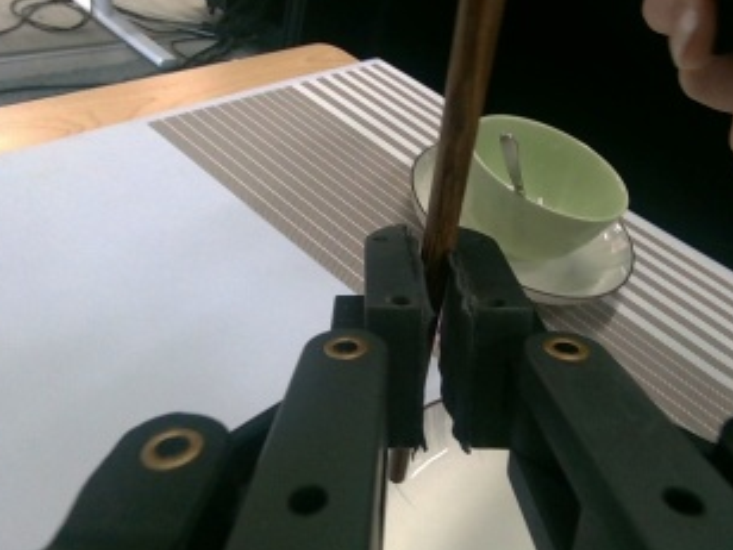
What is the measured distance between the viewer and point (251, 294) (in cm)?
30.3

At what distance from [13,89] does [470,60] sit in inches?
68.95

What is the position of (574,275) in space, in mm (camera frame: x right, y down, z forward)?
(155, 0, 376)

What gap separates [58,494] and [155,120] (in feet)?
0.925

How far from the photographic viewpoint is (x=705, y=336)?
0.383 metres

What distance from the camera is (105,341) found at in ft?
0.853

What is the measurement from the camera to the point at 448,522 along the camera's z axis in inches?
8.82

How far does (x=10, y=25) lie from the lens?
1663 mm

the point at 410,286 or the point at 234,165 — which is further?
the point at 234,165

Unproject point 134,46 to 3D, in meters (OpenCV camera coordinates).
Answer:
(-0.770, -0.762, 1.744)

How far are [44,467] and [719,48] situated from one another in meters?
0.265

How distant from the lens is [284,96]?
47.3 centimetres

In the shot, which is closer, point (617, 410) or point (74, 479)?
point (617, 410)

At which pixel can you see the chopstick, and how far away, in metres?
(460, 125), 0.086 metres

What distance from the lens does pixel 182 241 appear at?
1.047 feet

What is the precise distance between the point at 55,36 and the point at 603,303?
1.920m

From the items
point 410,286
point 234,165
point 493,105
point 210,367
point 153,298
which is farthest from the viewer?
point 493,105

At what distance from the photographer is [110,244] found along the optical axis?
0.998 feet
